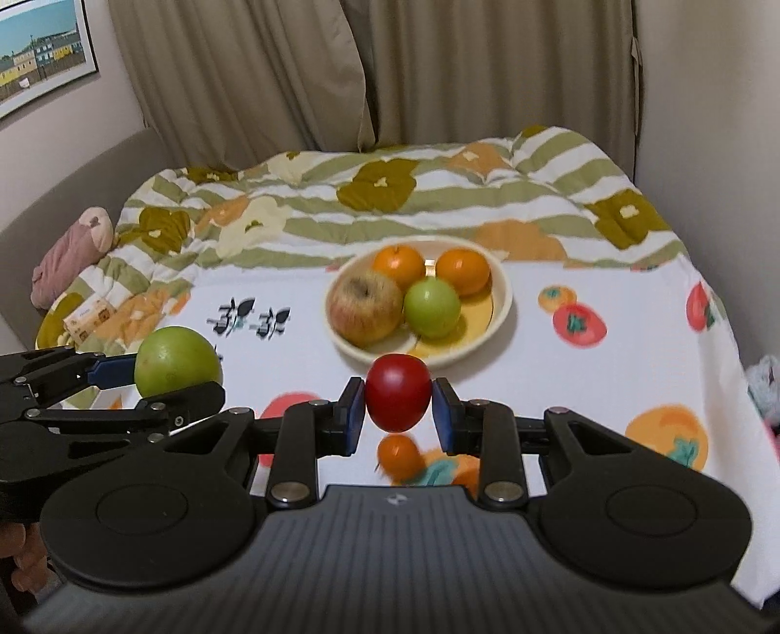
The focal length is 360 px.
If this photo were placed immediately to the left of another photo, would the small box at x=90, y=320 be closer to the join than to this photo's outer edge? no
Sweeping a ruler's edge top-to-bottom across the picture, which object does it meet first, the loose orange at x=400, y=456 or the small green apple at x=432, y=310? the small green apple
